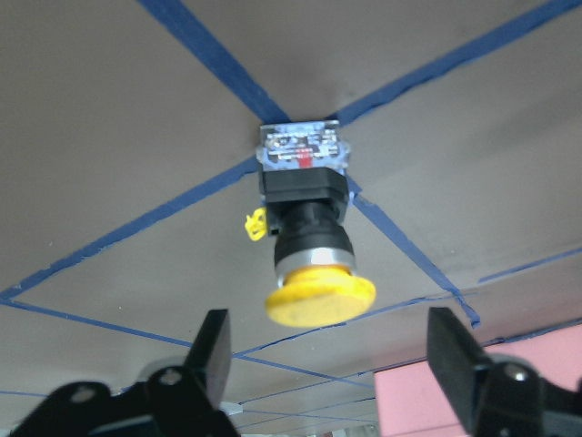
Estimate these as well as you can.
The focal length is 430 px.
What's the depth to the button near (x=314, y=228)? Reply in plain English.

From the viewpoint of this photo, the button near (x=314, y=228) is 142 millimetres away.

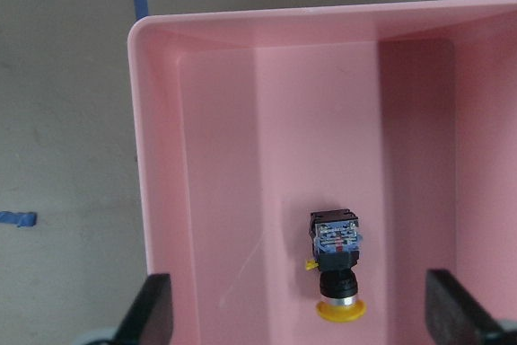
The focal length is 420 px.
What's the depth to the button near (x=337, y=259)? Reply in plain English.

From the viewpoint of this photo, the button near (x=337, y=259) is 306 millimetres away.

